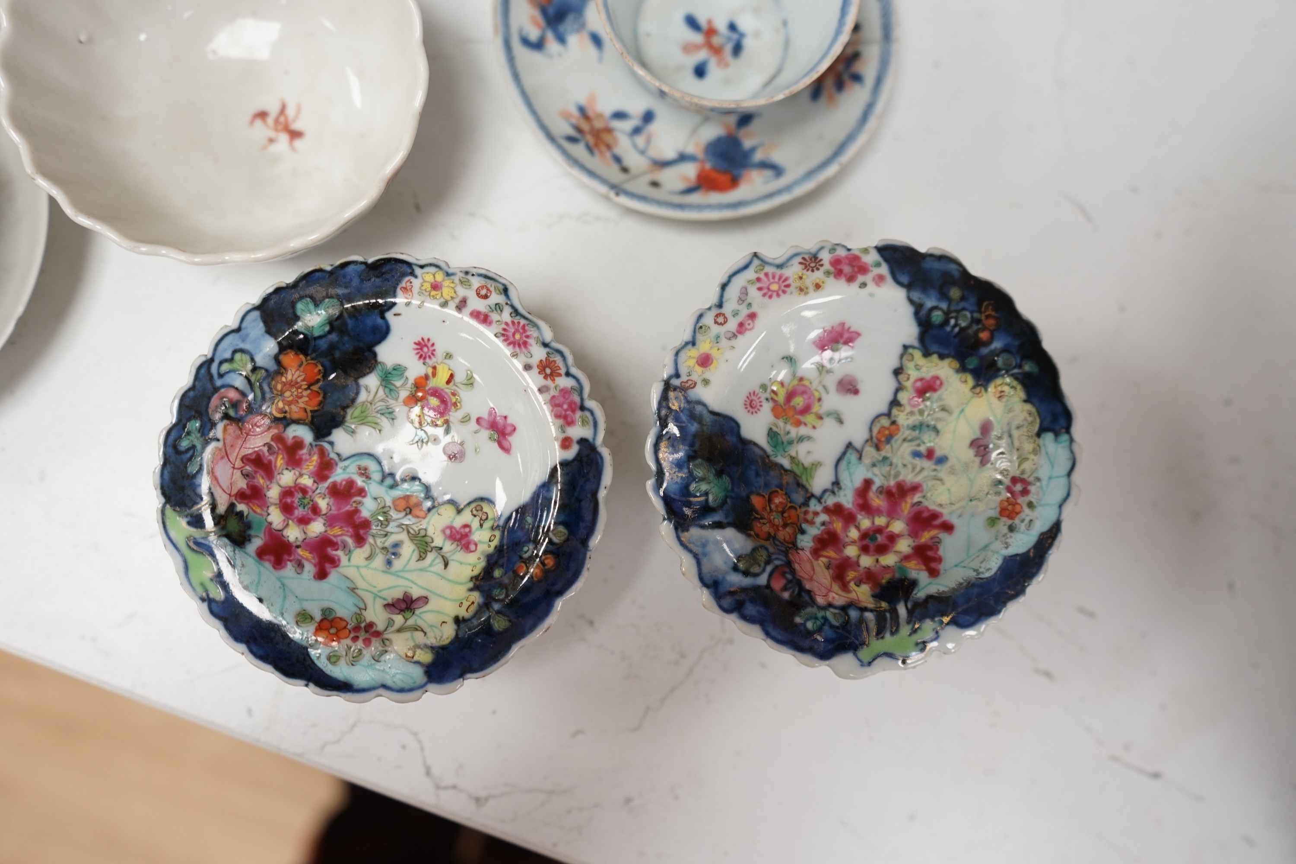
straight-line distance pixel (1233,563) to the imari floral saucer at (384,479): 24.9cm
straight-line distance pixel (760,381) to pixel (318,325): 11.9cm
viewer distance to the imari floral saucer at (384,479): 24.5cm
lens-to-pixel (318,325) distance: 23.2cm
